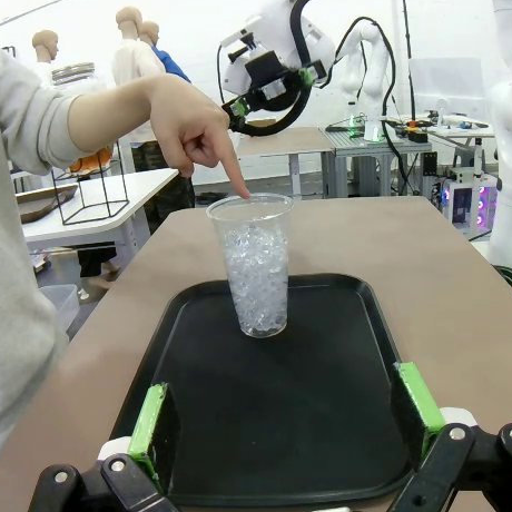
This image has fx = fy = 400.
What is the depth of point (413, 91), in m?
2.448
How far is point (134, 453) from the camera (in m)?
0.112
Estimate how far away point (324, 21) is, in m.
3.424
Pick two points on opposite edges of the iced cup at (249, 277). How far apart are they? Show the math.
True size: about 15.7 cm
Edges: (249, 198), (249, 335)
Size in pixels = 335 - 198 = 137 px
